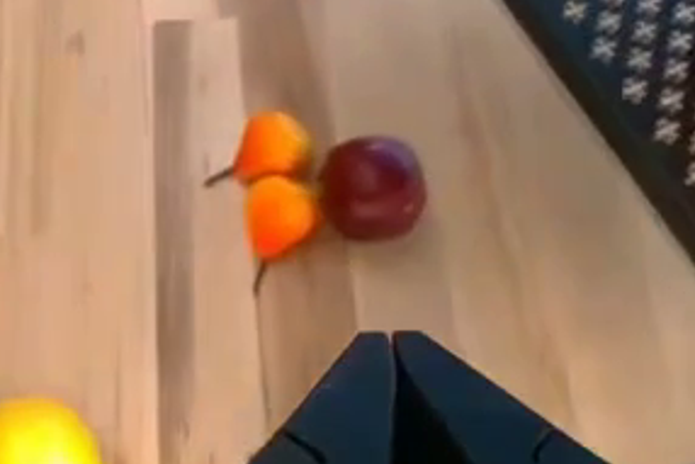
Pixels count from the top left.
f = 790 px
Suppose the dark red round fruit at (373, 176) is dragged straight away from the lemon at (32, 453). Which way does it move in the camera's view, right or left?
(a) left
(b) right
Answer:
b
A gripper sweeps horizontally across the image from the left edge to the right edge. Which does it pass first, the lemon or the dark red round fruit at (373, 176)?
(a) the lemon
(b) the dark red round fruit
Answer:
a
